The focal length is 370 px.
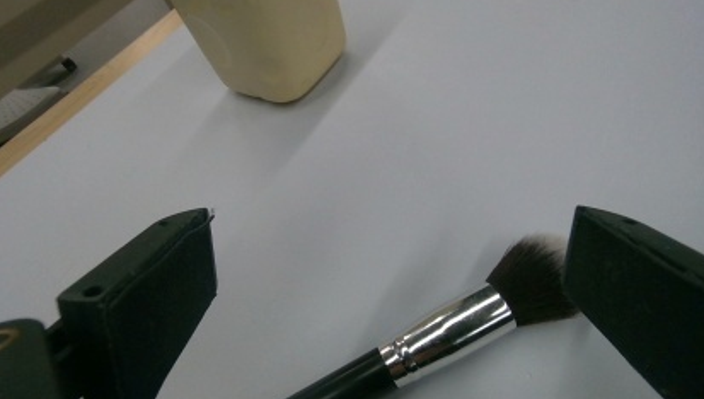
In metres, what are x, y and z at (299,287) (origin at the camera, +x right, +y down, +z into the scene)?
(-0.026, 0.043, 0.182)

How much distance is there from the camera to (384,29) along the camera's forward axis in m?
0.291

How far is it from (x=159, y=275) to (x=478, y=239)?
14.2cm

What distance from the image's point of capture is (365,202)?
0.202 m

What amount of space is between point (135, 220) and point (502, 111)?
0.237 m

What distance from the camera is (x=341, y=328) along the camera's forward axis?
0.166 meters

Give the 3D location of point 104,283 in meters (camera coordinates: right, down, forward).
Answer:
(-0.041, 0.014, 0.060)

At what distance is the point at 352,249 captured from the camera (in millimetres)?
187

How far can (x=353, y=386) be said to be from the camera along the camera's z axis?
0.446 ft

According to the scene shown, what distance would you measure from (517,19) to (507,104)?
3.43 inches

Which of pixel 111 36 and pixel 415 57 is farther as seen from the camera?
pixel 111 36

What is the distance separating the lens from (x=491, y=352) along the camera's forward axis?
146 millimetres

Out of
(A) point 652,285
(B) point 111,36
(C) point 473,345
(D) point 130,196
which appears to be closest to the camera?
(A) point 652,285

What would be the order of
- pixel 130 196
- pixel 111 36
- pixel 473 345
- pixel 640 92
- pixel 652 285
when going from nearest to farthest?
pixel 652 285
pixel 473 345
pixel 640 92
pixel 130 196
pixel 111 36

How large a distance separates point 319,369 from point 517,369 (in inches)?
3.12

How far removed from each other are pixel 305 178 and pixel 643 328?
17.6cm

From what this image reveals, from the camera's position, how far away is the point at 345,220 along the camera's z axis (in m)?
0.198

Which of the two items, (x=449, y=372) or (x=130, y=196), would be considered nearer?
(x=449, y=372)

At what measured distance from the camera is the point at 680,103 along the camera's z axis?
0.629 feet

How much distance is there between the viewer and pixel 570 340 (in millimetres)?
142

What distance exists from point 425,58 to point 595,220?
0.674 ft

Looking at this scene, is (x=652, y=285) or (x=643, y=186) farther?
(x=643, y=186)

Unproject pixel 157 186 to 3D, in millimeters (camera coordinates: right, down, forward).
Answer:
(-132, -9, 248)
